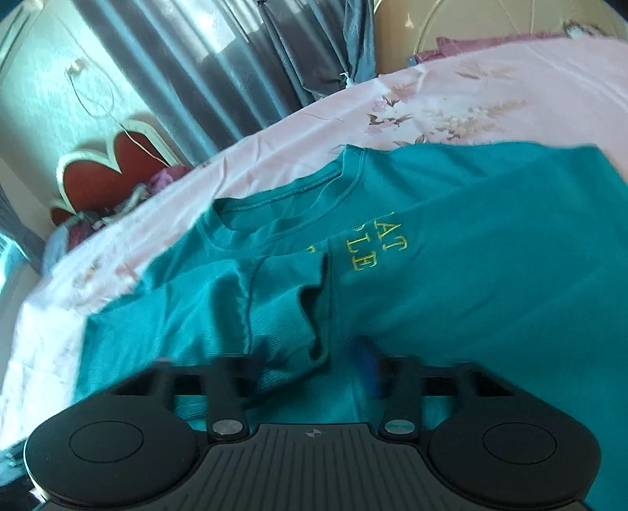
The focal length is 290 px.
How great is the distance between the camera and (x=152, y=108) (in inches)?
45.41

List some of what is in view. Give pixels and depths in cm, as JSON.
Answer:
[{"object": "shirt", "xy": [471, 295], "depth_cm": 13.8}]

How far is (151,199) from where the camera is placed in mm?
512

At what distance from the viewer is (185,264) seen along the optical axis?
0.919 ft

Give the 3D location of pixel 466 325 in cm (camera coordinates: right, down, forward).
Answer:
(7.7, 2.7, 13.1)

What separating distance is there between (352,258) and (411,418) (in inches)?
5.38

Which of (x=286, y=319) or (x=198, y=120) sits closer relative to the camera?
(x=286, y=319)

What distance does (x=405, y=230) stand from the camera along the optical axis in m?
0.183

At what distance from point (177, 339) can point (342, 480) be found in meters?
0.183

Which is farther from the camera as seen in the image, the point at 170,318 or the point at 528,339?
the point at 170,318

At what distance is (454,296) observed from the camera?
0.467 feet

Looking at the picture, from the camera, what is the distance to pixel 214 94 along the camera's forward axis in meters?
1.166

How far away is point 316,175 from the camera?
271mm

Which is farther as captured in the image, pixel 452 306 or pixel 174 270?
pixel 174 270

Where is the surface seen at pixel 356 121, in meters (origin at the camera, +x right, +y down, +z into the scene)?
(0.049, -0.175, 0.304)

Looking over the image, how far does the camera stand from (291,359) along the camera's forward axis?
15.5 centimetres

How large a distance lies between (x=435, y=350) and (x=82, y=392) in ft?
1.237

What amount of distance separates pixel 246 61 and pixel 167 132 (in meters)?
0.581
